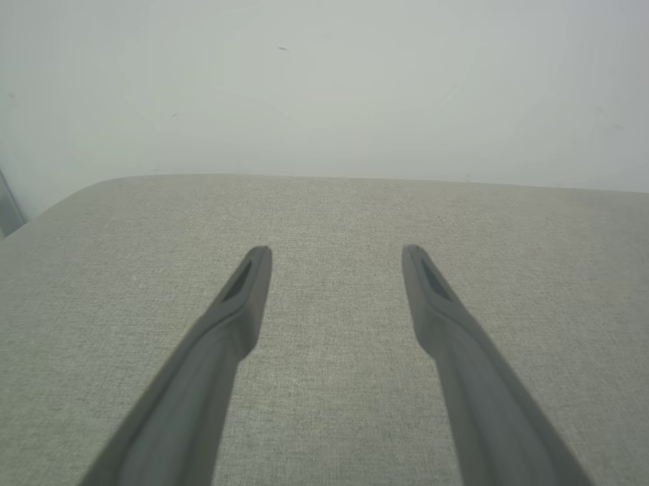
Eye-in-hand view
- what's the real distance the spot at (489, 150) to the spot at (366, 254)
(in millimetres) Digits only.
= 470
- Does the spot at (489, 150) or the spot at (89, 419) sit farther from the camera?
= spot at (489, 150)
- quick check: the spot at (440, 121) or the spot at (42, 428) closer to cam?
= spot at (42, 428)
